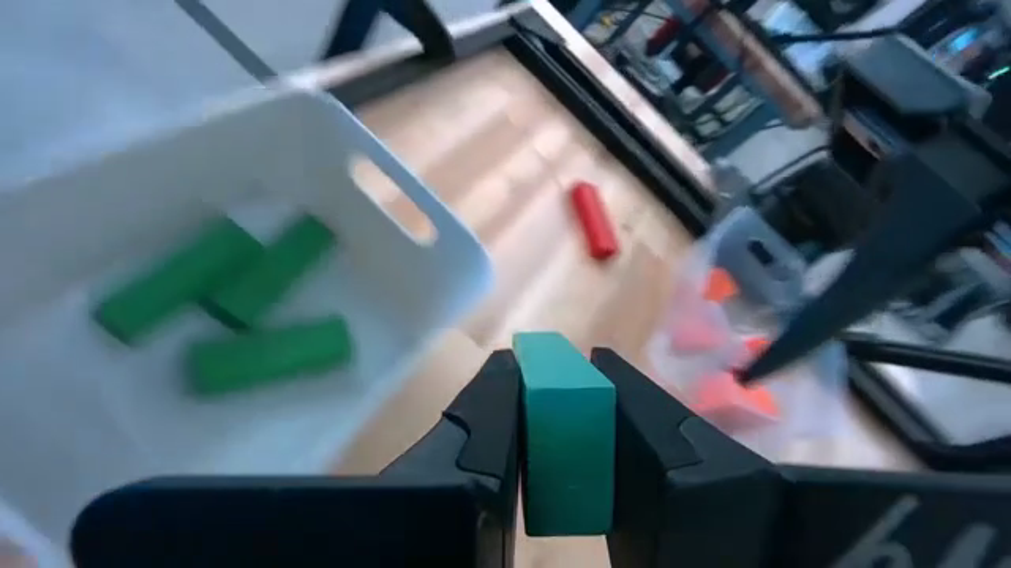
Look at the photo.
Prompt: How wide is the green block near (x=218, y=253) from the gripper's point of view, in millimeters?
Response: 24 mm

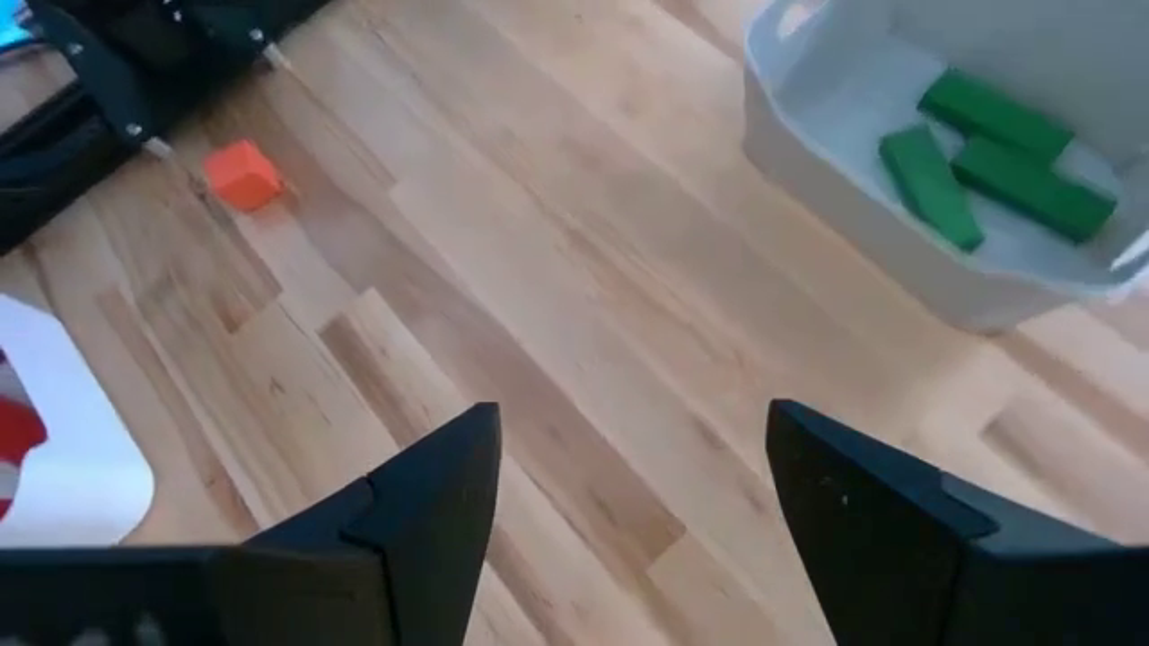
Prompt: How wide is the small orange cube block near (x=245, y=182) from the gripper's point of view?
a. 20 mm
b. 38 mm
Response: b.

